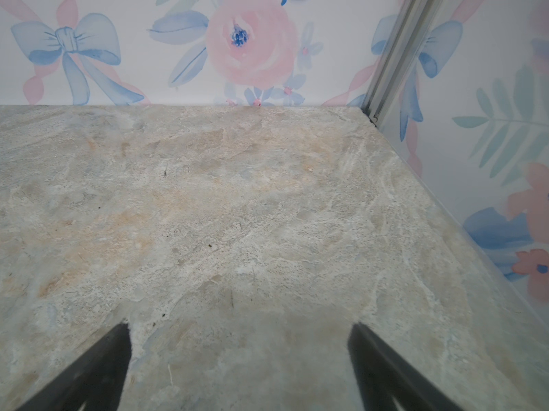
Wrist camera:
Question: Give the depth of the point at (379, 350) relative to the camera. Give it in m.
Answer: 0.081 m.

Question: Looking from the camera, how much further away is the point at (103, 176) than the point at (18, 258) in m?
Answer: 0.073 m.

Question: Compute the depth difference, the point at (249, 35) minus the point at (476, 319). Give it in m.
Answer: 0.139 m.

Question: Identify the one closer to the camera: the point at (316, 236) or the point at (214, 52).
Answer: The point at (316, 236).

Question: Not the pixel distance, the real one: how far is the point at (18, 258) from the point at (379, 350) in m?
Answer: 0.267 m.

